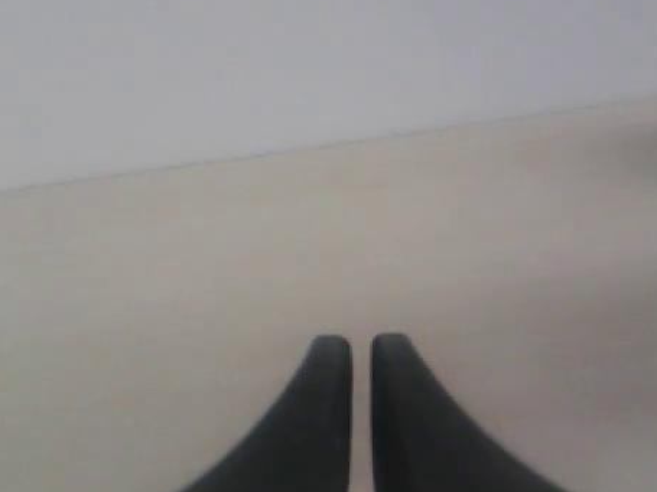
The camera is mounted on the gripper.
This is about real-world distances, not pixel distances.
What distance is there between the spot at pixel (650, 447) and the spot at pixel (319, 194)? No need to be exact. Answer: about 36 cm
Quick one: the spot at pixel (631, 12) or the spot at pixel (650, 447), which is farther out from the camera? Answer: the spot at pixel (631, 12)
Compute the depth of the spot at pixel (565, 217) in camera coordinates. No need to be exact. Answer: about 51 cm
How far is it from the spot at pixel (153, 181) over to the spot at pixel (565, 217)? No need to be exact. Answer: about 40 cm
Now find how far the spot at pixel (454, 44) is from the spot at pixel (631, 12). No need to be exact. Answer: about 16 cm
Distance from camera: which is greater, the spot at pixel (420, 484) or the spot at pixel (153, 181)? Answer: the spot at pixel (153, 181)
Give me the range from the camera to the spot at pixel (454, 44). No need to be exact. Answer: about 65 cm
What depth would a depth sensor at the camera report for the spot at pixel (319, 194)? No need to be exact. Answer: about 62 cm
